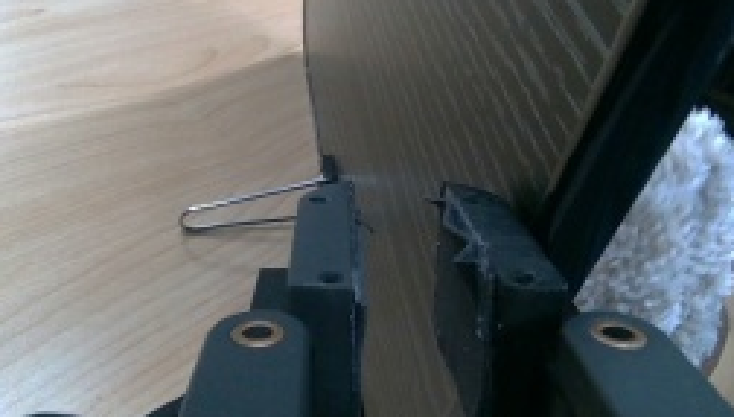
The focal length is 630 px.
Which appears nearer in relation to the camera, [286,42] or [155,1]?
[155,1]

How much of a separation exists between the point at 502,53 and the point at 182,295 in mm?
192

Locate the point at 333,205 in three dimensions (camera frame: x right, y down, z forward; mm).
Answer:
(-6, 0, 108)

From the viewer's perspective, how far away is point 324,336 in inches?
3.16

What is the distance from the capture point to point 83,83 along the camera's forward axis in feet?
1.023

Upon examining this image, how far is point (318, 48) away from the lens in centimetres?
35.2

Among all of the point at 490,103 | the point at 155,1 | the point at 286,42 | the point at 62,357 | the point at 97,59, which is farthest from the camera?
the point at 286,42

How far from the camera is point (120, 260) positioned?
25.4 centimetres

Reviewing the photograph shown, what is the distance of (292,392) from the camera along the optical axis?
0.063m

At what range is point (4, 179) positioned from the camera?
0.840 ft

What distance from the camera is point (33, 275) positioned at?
234mm

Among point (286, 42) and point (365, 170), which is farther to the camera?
point (286, 42)

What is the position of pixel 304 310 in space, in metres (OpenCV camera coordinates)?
(-0.008, 0.013, 0.080)

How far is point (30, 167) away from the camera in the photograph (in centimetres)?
26.6

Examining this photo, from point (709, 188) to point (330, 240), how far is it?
76 millimetres

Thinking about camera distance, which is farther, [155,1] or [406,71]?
[155,1]

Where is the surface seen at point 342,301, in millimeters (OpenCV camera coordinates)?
(-3, 12, 80)

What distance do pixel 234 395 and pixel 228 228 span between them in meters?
0.233

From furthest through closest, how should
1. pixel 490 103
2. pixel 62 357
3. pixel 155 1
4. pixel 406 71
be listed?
pixel 155 1 > pixel 62 357 > pixel 406 71 > pixel 490 103

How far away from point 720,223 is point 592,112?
2.46 inches

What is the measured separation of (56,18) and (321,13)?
143 mm

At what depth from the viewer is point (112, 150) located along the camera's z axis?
291 mm

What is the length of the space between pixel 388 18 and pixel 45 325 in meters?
0.162
